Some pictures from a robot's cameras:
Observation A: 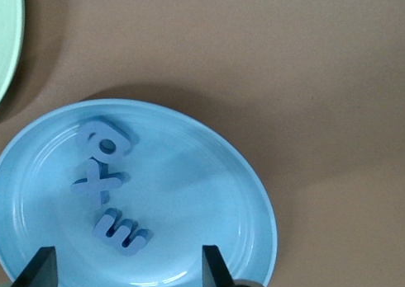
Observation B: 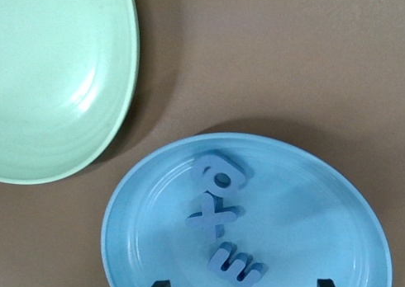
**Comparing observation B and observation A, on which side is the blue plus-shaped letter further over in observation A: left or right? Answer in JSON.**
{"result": "left"}

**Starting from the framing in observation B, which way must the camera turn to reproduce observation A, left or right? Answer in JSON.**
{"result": "right"}

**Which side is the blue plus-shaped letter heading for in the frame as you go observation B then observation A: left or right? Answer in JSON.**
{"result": "left"}

